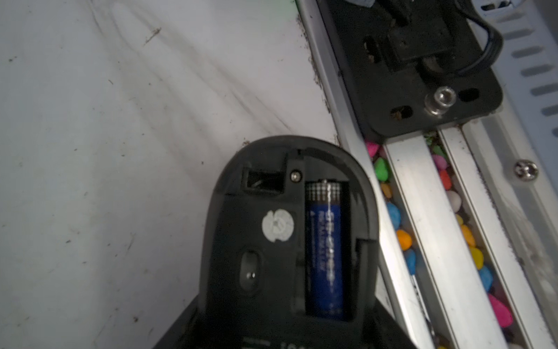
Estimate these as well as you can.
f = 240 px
What's the depth to point column 314, row 67? -> 12.8 cm.
From the camera, how far is the black oval mouse seen at column 275, row 228? -> 7.0 cm.
Depth reading at point column 484, row 194? -> 11.1 cm.
What's the distance to the metal rail seen at column 425, row 220 from the camera position? -> 10.9 cm.
Let me know the depth of point column 160, row 180. -> 11.6 cm.
From where this photo was taken, how far away is point column 33, row 83? -> 13.1 cm.
Determine whether point column 262, row 106 is positioned at a distance of less than 16 cm from the camera. Answer yes or no. -> Yes.
Which is more close to camera, point column 40, row 207 or point column 20, row 27? -> Point column 40, row 207.
